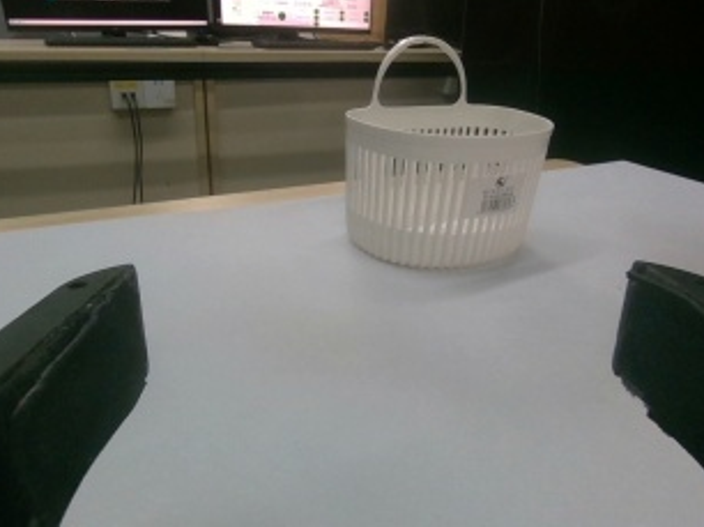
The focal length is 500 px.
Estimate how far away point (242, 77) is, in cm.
147.7
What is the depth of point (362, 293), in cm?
33.3
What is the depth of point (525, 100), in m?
1.373
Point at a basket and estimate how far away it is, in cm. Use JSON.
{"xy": [445, 162], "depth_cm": 32.6}
